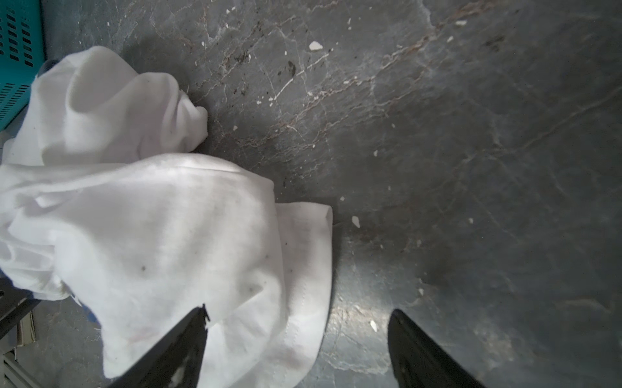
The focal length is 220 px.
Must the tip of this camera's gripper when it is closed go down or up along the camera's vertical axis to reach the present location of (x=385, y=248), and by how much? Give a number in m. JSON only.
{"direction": "up", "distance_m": 0.022}

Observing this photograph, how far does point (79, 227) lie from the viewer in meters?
0.106

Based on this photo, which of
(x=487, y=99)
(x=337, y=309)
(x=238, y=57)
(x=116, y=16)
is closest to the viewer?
(x=487, y=99)

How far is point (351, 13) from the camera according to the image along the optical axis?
0.413ft

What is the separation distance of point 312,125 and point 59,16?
42.5 cm

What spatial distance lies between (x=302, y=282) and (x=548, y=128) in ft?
0.459

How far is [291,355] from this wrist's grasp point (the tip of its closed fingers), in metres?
0.074

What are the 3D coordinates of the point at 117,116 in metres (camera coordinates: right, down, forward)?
(-0.112, -0.046, 0.136)

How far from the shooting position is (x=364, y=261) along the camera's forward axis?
12.7 centimetres

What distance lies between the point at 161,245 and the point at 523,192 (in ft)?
0.568

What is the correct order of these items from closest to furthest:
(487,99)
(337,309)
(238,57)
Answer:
(487,99)
(337,309)
(238,57)

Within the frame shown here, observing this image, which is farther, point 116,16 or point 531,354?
point 116,16

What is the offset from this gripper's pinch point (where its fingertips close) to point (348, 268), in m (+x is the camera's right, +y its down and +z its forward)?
(0.031, -0.008, 0.037)

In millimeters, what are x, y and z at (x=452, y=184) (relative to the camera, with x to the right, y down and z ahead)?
(76, -4, 107)

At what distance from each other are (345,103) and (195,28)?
0.150 metres

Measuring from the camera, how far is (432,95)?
0.109 m

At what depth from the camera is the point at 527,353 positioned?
96 mm

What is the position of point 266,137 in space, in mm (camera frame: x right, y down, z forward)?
(-22, -38, 154)

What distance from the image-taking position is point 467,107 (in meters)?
0.103

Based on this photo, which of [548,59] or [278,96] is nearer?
[548,59]

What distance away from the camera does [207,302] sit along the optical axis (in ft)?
0.378

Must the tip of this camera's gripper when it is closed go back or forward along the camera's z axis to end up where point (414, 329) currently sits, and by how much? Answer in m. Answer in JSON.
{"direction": "back", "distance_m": 0.018}

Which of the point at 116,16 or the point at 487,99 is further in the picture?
the point at 116,16

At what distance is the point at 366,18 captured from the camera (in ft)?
0.401

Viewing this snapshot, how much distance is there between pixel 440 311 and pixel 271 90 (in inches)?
6.26

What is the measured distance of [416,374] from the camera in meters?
0.075

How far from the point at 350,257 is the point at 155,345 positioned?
0.323ft
